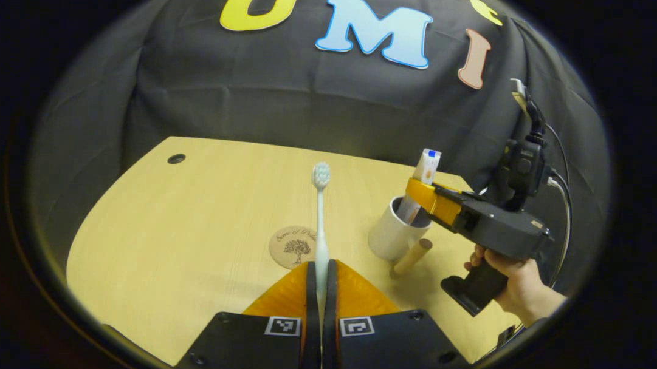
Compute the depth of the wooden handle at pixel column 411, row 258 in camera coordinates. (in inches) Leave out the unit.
10.2

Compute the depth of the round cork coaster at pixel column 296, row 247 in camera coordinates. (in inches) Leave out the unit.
11.9

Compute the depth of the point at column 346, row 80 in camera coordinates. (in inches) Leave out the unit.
23.6

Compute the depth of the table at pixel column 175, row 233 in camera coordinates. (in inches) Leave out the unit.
10.0

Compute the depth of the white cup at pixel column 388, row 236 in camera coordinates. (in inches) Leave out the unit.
11.6

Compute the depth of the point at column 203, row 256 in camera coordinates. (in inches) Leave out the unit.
9.4

